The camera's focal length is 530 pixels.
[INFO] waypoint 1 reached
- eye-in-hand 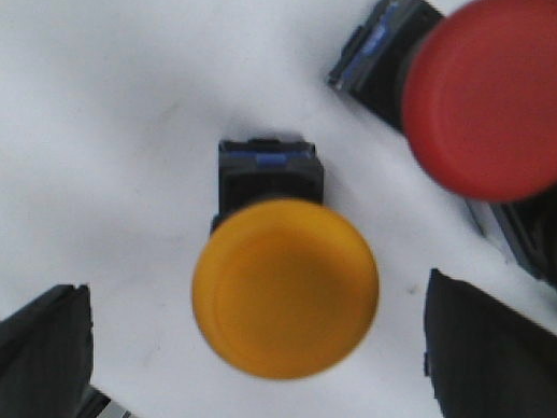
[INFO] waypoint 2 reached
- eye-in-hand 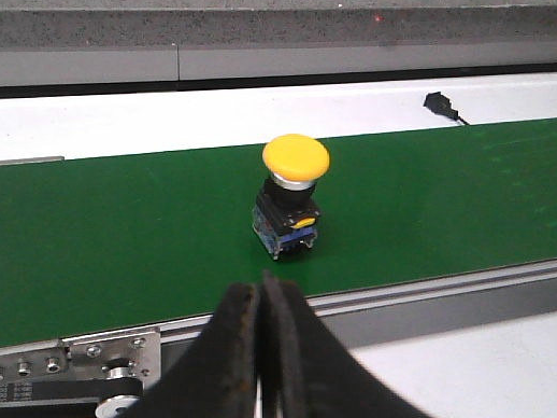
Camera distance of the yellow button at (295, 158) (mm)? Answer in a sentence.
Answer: Its depth is about 287mm.
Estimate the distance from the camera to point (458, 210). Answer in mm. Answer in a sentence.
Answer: It's roughly 391mm from the lens.
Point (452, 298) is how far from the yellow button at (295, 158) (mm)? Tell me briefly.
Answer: 190mm or so.
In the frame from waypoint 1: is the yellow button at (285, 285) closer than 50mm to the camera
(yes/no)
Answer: no
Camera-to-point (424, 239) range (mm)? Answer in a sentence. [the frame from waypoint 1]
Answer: I'd estimate 190mm.
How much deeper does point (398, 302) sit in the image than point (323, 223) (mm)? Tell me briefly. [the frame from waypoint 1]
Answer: About 93mm.
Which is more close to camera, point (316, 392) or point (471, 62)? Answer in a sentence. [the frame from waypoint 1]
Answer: Point (471, 62) is closer to the camera.
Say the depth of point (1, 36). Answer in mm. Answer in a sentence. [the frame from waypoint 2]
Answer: Point (1, 36) sits about 487mm away.
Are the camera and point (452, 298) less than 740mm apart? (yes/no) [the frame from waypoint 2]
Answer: yes
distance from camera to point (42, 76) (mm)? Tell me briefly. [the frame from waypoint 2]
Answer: Around 533mm.
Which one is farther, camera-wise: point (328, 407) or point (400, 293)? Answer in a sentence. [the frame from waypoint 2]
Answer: That's point (400, 293).
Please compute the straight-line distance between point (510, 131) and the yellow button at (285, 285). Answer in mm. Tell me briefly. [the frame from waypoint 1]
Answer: Approximately 51mm.
